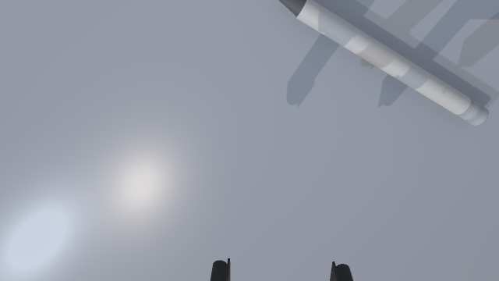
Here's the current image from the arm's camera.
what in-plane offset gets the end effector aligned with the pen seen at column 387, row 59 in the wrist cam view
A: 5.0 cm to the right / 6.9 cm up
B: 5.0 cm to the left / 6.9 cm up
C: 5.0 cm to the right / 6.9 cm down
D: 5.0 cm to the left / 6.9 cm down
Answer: A
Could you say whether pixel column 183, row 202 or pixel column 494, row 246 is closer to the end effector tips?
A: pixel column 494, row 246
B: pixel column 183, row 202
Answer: B
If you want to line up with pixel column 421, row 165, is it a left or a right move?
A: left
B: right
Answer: B
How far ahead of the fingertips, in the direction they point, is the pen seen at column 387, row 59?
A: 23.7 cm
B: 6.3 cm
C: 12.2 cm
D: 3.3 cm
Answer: B
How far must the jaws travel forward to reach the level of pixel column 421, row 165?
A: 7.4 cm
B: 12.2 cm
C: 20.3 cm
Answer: A
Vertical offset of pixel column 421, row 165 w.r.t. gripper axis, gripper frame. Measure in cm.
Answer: 0.8 cm up
